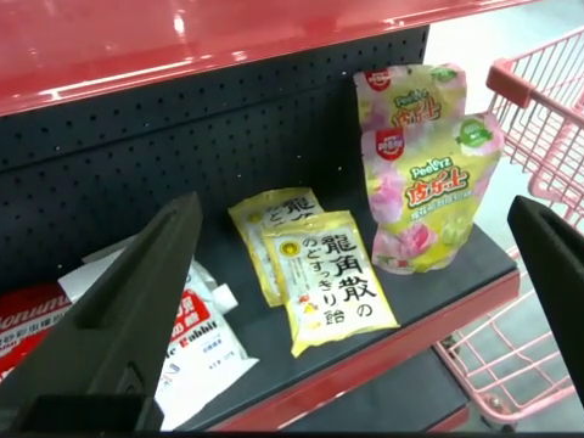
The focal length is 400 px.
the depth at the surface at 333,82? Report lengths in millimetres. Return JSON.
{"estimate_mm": 568}
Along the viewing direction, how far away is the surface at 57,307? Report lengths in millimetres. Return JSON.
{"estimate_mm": 524}
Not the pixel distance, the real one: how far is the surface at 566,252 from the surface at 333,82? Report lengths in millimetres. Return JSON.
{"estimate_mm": 514}
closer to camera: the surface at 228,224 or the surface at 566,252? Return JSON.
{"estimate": "surface at 566,252"}
